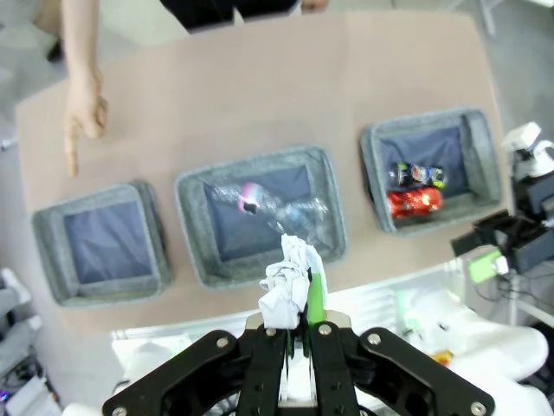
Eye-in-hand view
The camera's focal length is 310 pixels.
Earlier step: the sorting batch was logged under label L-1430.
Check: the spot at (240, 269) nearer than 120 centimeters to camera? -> Yes.
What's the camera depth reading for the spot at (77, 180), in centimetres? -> About 59.9 centimeters.
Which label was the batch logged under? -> The batch was logged under label L-1430.
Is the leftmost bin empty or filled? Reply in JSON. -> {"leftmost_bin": "empty"}
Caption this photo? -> A robot gripper holds a crumpled white item over a table with three grey bins while a person points at one of them.
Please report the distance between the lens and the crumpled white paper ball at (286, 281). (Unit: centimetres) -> About 13.0 centimeters.
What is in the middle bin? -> Clear plastic bottles
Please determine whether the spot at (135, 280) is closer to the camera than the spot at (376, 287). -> Yes.
